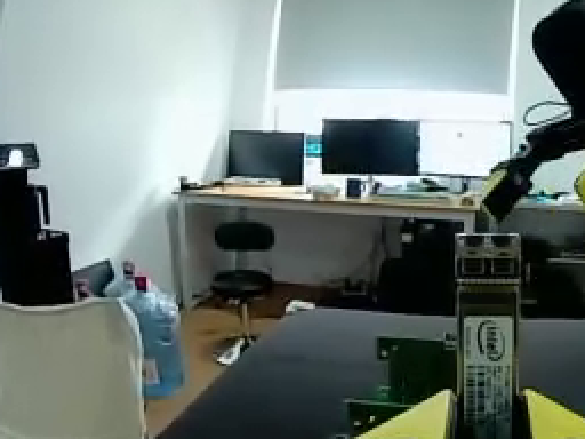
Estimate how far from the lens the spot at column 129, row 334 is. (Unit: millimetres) approximately 1085 millimetres
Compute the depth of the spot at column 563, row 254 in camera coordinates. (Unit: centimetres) approximately 226.2 centimetres
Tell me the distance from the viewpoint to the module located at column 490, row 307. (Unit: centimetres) approximately 10.6 centimetres
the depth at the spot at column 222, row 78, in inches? approximately 130.2 inches
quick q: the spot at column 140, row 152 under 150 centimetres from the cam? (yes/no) no
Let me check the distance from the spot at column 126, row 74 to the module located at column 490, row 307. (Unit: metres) approximately 2.674 metres
